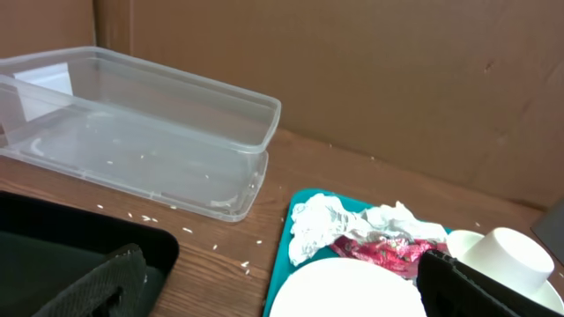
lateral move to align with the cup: 0.23 m to the right.
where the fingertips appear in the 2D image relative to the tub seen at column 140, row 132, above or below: Below.
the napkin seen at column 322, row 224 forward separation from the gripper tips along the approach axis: 0.21 m.
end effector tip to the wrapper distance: 0.27 m.
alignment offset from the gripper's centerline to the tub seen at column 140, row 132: 0.15 m to the left / 0.04 m down.
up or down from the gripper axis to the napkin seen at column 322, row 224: Down.
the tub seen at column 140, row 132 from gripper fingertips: 0.27 m.
